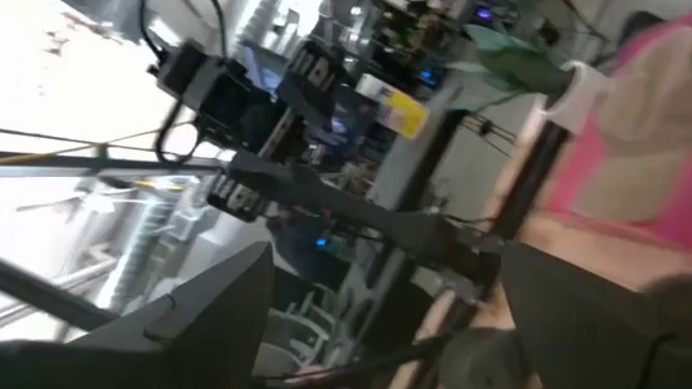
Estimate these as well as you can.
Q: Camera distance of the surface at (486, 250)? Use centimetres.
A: 69.2 cm
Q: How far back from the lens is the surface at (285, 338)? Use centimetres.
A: 404.9 cm
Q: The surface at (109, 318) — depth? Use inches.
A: 26.7 in
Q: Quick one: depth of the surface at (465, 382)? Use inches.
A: 20.4 in
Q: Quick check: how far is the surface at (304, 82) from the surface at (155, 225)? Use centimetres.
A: 503.8 cm
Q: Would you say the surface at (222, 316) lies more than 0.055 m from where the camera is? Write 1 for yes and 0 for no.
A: 1
